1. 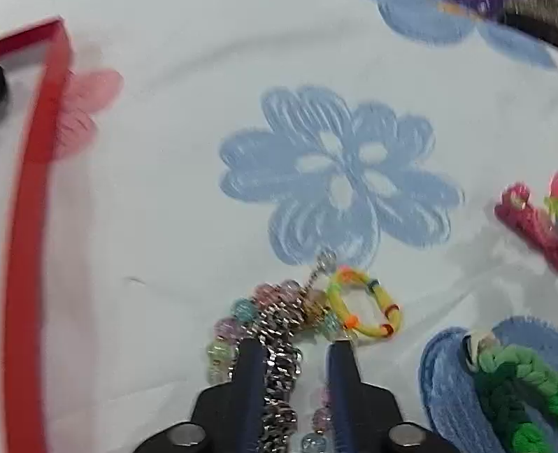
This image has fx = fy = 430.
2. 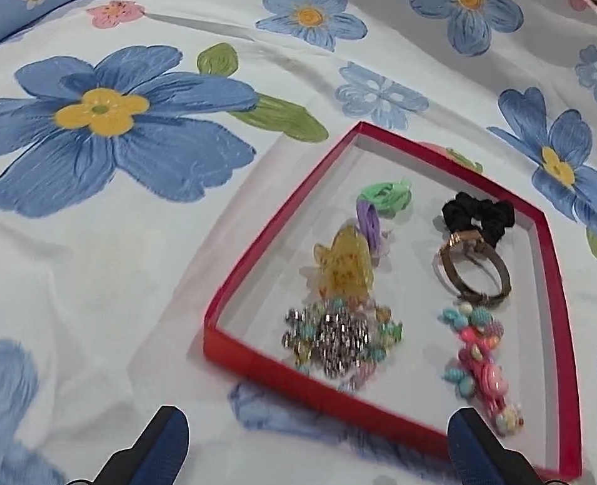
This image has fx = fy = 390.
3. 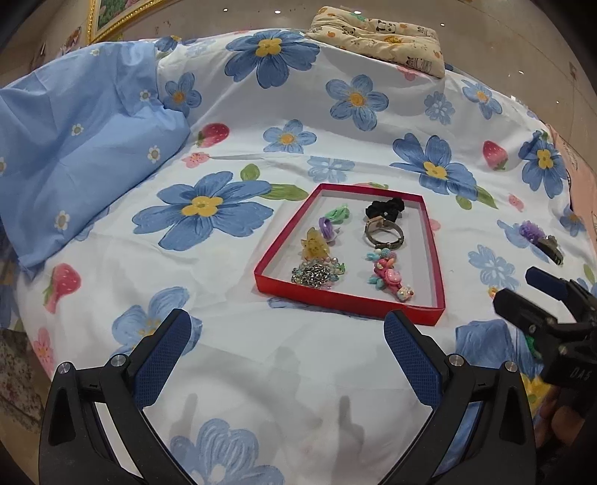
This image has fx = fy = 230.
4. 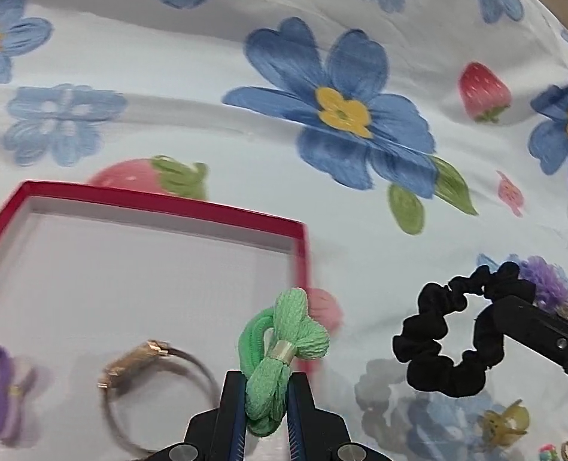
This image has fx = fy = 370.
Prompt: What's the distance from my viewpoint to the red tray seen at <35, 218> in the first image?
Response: 0.158 meters

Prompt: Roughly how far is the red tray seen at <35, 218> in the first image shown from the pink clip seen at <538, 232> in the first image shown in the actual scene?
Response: 0.220 meters

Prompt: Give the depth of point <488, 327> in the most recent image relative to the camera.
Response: 0.163 meters

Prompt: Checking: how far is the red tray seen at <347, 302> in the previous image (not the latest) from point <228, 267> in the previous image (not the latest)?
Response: 0.159 meters

